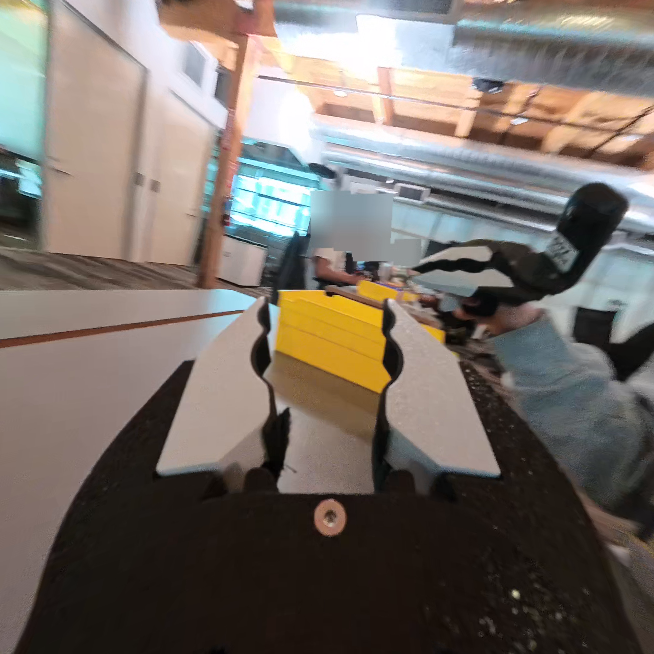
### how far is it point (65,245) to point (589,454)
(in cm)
457.8

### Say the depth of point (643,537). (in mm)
228

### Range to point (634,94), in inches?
78.0

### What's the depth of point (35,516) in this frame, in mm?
142

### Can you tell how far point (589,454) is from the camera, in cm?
29.6

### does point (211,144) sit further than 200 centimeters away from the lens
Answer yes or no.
Yes

